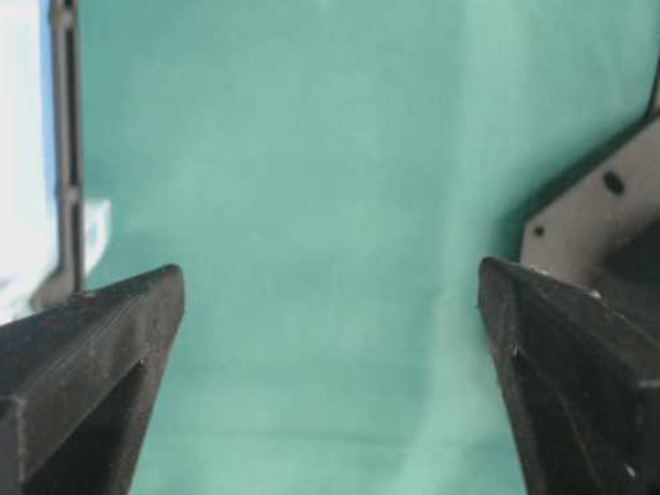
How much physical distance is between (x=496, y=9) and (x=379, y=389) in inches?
7.68

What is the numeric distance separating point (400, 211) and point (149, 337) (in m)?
0.280

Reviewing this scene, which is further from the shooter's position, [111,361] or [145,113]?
[145,113]

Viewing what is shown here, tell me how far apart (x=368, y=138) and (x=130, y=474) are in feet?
0.927

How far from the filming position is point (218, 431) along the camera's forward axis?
0.449 meters

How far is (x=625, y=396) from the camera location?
0.100 meters

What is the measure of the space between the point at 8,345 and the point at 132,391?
30 mm

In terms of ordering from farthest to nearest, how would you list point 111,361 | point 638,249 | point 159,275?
1. point 638,249
2. point 159,275
3. point 111,361

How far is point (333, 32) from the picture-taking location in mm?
388

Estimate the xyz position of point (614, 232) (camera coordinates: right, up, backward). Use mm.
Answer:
(130, 7, -390)

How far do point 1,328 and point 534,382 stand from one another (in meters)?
0.080

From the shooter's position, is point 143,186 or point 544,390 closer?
point 544,390

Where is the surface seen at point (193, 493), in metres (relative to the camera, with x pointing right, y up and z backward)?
(-0.073, -0.132, -0.460)

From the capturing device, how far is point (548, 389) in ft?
0.430

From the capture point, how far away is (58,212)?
1.017 feet

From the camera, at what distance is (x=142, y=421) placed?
0.142 meters

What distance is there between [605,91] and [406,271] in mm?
126

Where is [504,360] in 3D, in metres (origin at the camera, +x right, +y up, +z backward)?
(0.031, -0.020, -0.150)

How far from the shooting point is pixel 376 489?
46.1 centimetres

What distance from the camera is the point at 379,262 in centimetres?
42.1

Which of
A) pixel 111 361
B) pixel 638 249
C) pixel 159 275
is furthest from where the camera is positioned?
pixel 638 249

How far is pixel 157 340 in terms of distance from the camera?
0.484 feet

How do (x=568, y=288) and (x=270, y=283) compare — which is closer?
(x=568, y=288)
